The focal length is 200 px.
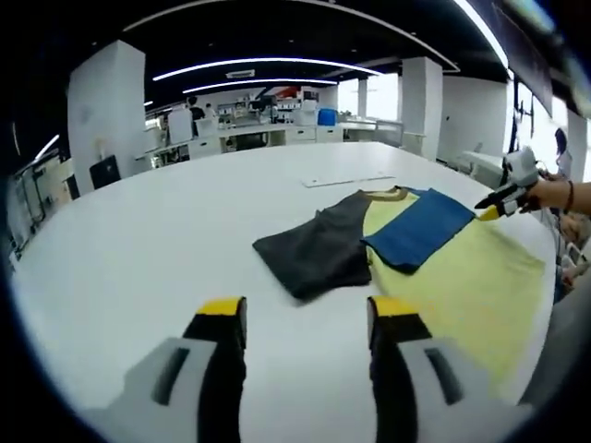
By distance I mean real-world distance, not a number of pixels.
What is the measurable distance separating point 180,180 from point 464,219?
2.772ft

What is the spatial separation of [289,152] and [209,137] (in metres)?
1.60

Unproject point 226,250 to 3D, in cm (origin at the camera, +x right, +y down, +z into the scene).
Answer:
(-11.5, 5.0, 27.0)

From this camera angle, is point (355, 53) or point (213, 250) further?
point (355, 53)

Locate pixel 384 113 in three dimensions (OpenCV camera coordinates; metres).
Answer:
(2.542, -3.263, 5.187)

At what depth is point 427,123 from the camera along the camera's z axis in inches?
132.02

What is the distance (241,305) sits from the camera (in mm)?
94

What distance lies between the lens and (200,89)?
5068mm

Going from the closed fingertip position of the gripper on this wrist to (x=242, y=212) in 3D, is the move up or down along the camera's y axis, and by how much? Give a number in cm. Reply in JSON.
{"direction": "up", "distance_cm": 5.9}

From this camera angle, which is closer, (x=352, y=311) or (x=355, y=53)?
(x=352, y=311)

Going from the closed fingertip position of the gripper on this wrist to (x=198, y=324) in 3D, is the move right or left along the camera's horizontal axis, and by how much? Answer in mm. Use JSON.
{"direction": "left", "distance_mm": 48}

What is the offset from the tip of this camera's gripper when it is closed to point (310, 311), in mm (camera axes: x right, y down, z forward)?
(9, 48, 61)

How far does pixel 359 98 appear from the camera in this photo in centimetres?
575.7

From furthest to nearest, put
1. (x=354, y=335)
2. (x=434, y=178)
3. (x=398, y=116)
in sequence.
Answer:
(x=398, y=116)
(x=434, y=178)
(x=354, y=335)

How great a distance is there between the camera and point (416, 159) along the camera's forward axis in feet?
2.67

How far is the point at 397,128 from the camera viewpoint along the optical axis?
7.887ft

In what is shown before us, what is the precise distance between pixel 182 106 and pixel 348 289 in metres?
2.44

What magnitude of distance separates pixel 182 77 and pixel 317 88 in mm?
4946

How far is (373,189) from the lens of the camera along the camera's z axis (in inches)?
18.28

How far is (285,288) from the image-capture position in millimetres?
213

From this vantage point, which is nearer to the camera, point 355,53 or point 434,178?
point 434,178

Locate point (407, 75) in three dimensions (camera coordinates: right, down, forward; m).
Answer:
(2.457, -3.372, 3.223)

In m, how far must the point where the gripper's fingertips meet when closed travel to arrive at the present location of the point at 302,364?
0.08

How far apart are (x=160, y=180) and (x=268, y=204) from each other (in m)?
0.56

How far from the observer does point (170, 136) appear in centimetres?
172.0

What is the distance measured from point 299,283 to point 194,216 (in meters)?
0.28

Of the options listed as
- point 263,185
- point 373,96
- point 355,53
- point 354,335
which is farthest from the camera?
point 373,96
